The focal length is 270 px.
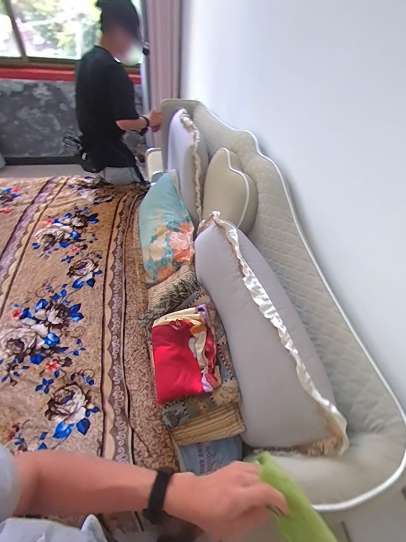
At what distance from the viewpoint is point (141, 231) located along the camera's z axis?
1425mm

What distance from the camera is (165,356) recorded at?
90.9cm

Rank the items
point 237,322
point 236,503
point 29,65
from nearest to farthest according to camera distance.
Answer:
point 236,503 → point 237,322 → point 29,65

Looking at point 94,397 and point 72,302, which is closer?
point 94,397

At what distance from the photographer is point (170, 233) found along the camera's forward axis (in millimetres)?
1274

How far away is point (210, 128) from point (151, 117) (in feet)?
1.70

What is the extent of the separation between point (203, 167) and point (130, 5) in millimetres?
1057

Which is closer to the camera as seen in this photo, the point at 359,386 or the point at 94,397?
the point at 359,386

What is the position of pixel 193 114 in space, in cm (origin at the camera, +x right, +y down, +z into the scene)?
(-6.4, -113.6, 193.7)

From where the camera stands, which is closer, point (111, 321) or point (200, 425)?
point (200, 425)

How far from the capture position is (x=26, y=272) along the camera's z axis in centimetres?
124.6

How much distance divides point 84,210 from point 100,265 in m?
0.49

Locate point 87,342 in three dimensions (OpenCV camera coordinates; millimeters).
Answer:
(-463, 284, 1086)

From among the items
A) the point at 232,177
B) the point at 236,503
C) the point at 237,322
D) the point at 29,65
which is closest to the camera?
the point at 236,503

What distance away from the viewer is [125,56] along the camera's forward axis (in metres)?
1.63

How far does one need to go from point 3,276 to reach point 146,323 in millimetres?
718

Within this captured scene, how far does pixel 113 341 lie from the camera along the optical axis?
42.99 inches

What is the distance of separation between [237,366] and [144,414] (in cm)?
35.2

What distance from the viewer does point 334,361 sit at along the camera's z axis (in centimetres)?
67.8

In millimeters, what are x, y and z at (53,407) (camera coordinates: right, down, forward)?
(-503, 460, 918)

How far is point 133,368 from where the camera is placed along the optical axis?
3.279ft

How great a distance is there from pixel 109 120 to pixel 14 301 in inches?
46.94

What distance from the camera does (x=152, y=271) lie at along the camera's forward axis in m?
1.30
